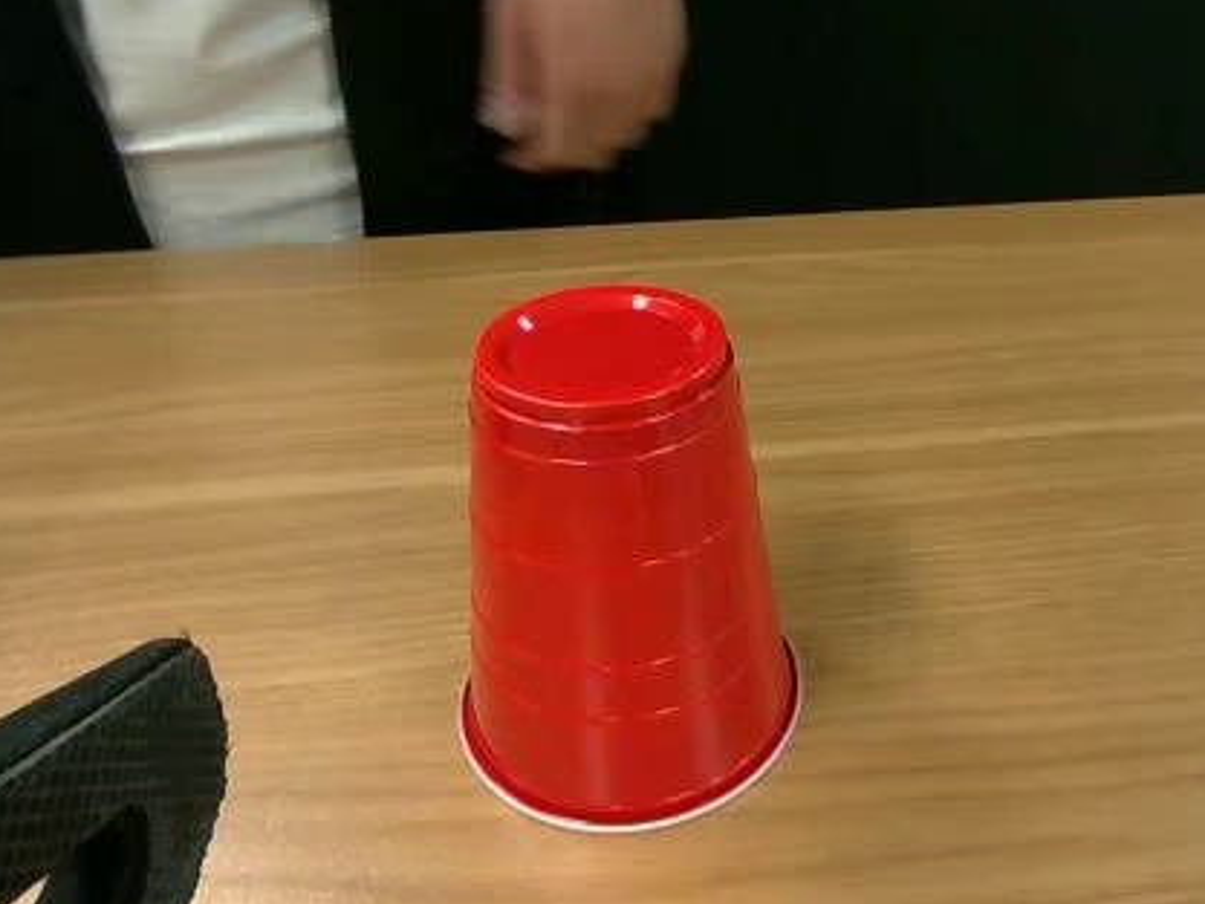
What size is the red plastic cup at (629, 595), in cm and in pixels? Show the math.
Physical size ~ 13.7 cm
Endpoints: (629, 287), (629, 830)
Size in pixels = 830 - 287 = 543 px
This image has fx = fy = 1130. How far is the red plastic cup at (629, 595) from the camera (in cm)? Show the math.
Depth = focal length * physical size / size in pixels = 1130 * 13.7 / 543 = 28.5 cm
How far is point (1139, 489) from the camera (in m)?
0.403
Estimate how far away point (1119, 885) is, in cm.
26.3
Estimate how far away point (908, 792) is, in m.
0.288
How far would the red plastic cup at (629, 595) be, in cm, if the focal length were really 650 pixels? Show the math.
Depth = focal length * physical size / size in pixels = 650 * 13.7 / 543 = 16.4 cm
